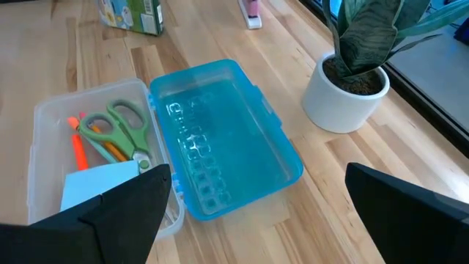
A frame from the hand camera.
**If a tape measure were stretched from the green-handled scissors to the blue lid, which way would it unroll in the image, left or right?**
Right

**From the camera's perspective, if the gripper moves sideways to knock the green-handled scissors aside, is the gripper side farthest from the green-handled scissors its right or left?**
Right

